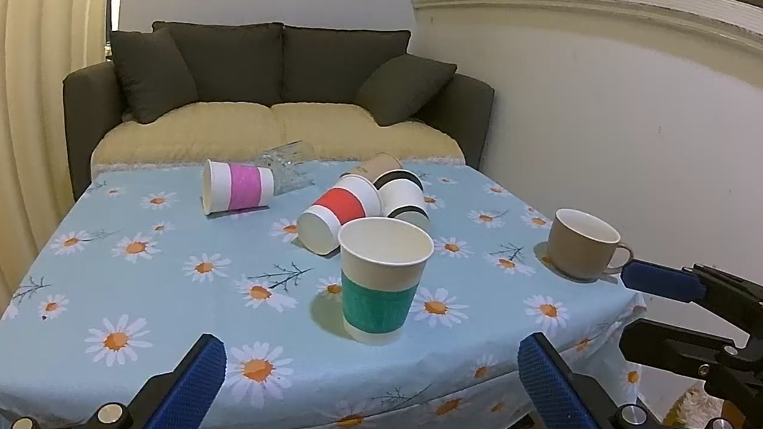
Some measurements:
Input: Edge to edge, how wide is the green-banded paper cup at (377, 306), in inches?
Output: 2.3 inches
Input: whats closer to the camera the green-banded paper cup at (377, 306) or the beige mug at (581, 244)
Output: the green-banded paper cup
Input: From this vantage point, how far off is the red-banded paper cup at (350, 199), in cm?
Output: 42.0 centimeters
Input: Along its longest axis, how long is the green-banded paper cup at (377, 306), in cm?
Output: 10.7 centimeters
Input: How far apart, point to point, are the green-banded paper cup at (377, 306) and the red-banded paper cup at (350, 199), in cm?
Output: 17.4 centimeters
